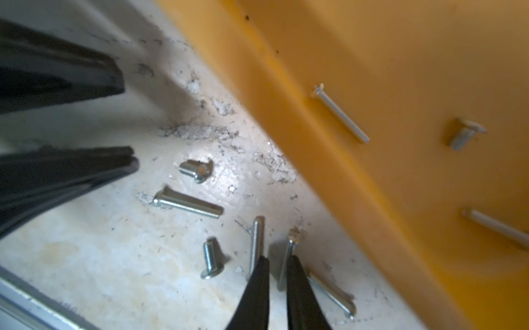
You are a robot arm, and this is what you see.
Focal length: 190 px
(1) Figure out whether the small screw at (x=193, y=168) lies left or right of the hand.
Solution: Left, as far as I can tell.
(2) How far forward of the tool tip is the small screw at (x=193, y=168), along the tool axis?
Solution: Around 0.015 metres forward.
